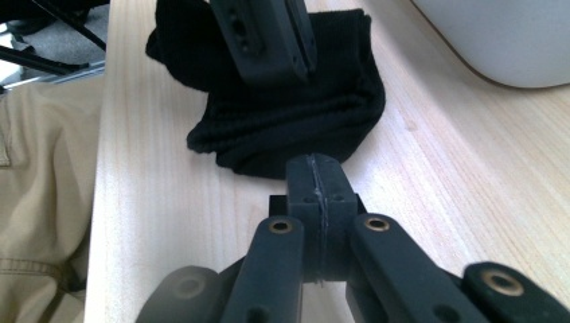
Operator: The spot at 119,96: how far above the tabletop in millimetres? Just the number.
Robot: 0
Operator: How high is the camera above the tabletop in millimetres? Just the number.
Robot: 114
